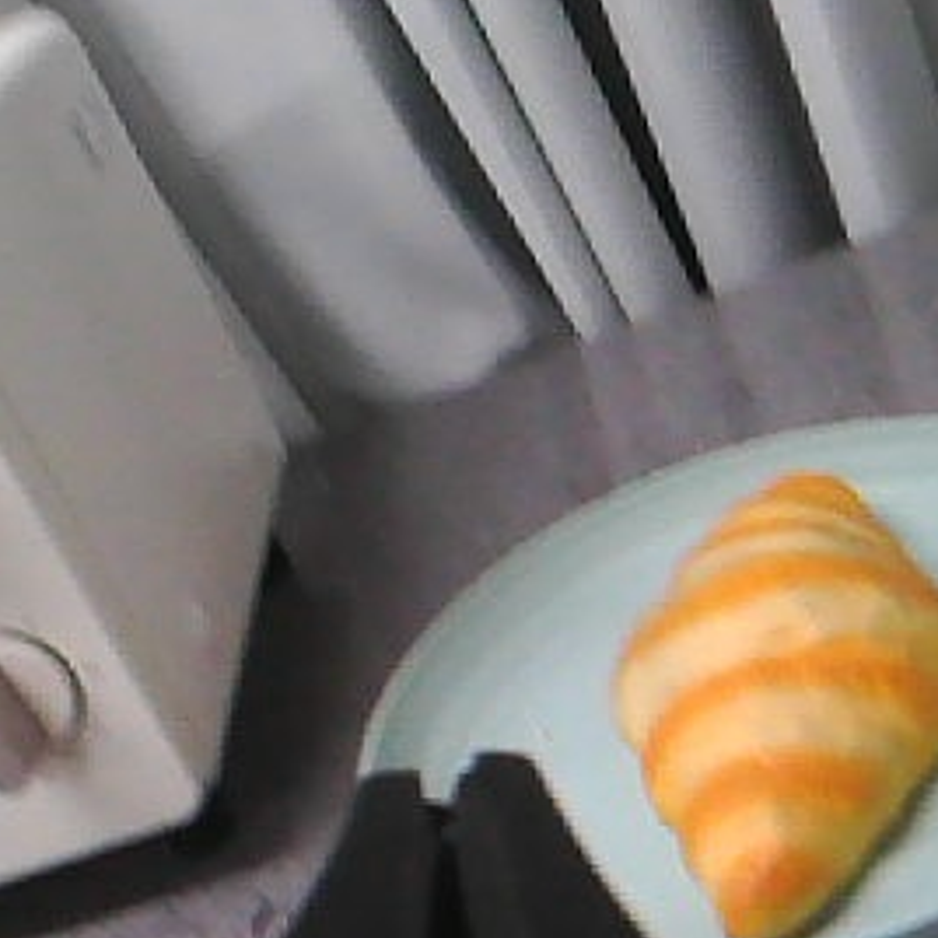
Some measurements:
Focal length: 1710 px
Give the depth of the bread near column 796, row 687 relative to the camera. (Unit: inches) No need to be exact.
14 inches.
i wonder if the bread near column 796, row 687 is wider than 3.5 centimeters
Yes.
